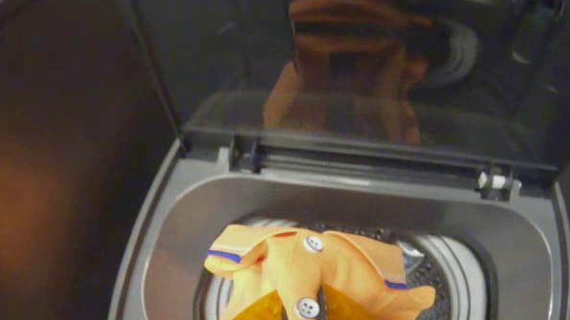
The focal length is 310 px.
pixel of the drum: (448, 285)
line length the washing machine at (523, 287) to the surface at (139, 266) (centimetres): 29.7
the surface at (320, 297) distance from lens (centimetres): 12.7
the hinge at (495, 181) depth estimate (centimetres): 18.9
